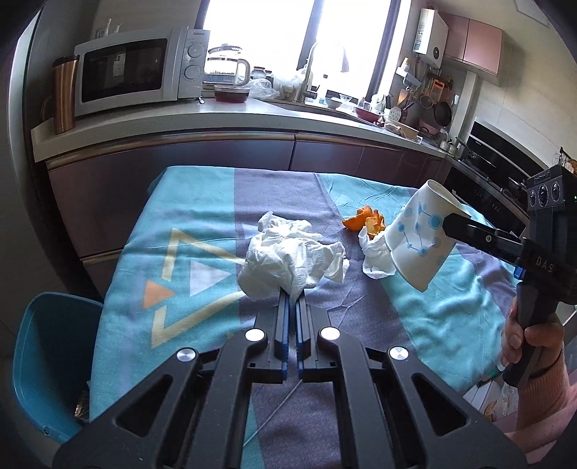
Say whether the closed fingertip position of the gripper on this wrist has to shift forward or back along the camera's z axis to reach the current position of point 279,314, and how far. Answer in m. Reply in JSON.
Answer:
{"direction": "back", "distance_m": 0.037}

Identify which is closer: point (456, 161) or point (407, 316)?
point (407, 316)

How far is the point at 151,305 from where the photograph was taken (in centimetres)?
16.4

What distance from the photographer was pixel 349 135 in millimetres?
729

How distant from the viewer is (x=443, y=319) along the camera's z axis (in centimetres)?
22.0

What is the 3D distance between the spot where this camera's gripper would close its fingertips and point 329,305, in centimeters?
9.8

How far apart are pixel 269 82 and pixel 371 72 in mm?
1052

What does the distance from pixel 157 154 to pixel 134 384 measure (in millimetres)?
496

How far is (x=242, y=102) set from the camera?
2.180 ft

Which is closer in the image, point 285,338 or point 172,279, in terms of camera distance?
point 285,338

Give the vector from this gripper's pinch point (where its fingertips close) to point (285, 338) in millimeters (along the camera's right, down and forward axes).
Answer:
(-2, 6, -51)

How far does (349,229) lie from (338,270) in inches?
7.99

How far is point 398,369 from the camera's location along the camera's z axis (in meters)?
0.058

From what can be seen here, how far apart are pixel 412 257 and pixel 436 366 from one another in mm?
131

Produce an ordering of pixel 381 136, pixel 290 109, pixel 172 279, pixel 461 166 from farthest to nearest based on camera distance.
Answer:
pixel 461 166
pixel 290 109
pixel 381 136
pixel 172 279

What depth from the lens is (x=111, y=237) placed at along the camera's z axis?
490mm

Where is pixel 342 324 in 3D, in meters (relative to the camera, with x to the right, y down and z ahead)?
(0.050, 0.087, 0.198)

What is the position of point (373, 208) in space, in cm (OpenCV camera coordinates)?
(15.8, -4.9, 40.4)

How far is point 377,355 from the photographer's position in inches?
2.90

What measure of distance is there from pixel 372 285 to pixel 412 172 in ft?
3.928

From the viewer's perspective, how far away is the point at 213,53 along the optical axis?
647 mm

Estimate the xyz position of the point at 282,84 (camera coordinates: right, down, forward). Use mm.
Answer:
(-36, -731, 914)

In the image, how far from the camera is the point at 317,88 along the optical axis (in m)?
1.095

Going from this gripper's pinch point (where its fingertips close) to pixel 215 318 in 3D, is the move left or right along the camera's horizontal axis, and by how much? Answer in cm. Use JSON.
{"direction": "left", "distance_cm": 6.4}

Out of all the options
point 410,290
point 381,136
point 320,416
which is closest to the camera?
point 320,416

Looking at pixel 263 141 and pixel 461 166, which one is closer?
pixel 263 141

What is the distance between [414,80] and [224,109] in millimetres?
1689
